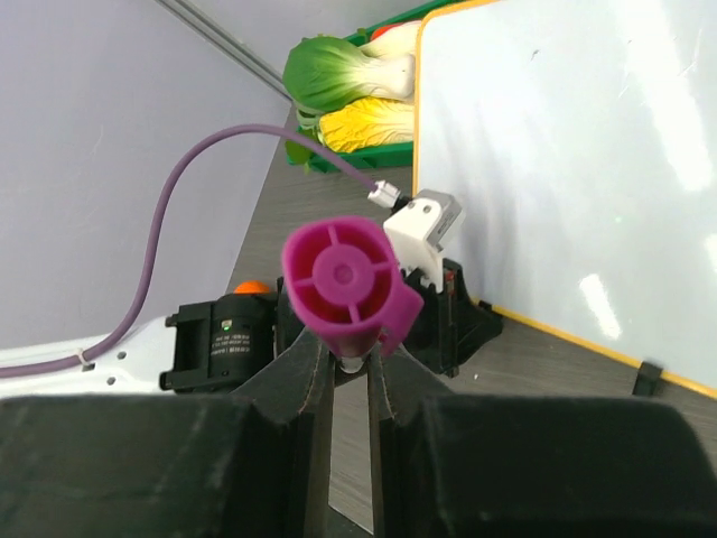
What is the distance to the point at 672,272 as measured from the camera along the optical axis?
0.317m

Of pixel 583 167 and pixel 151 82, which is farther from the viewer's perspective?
pixel 151 82

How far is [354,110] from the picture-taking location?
592 mm

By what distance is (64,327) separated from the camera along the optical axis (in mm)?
751

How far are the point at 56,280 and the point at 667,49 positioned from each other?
86.8cm

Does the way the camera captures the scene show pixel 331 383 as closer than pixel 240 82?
Yes

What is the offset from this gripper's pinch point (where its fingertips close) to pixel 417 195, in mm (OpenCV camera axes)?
(49, -77, 203)

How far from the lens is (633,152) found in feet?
1.061

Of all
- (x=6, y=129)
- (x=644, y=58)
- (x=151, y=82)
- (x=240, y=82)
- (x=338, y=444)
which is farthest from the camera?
(x=240, y=82)

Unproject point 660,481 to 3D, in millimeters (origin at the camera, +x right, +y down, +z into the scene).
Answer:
(21, 15, 31)

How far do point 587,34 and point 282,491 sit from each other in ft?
1.284

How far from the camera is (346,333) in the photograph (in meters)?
0.073

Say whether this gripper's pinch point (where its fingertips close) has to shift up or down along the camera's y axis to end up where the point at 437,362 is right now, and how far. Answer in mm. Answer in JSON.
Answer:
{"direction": "down", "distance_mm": 61}

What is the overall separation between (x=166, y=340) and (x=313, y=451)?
290 millimetres

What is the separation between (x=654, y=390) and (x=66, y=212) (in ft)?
2.822

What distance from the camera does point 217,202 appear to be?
3.037ft

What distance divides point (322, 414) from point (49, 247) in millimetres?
835

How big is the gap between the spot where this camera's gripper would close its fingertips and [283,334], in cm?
15.4

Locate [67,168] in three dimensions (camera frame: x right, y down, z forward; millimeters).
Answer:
(-500, -171, 742)

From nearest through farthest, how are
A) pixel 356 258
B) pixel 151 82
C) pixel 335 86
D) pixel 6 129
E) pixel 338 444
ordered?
1. pixel 356 258
2. pixel 338 444
3. pixel 335 86
4. pixel 6 129
5. pixel 151 82

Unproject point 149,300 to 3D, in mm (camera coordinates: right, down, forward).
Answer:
(-407, 62, 843)

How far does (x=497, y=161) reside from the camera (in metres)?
0.411

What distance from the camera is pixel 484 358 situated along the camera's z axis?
0.451 metres

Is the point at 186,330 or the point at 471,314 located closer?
the point at 186,330

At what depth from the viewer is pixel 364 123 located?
587 millimetres

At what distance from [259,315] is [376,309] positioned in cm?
26.2

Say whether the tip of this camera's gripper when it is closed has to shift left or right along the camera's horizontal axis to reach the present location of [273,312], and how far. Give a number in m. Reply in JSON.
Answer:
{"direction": "left", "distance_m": 0.062}
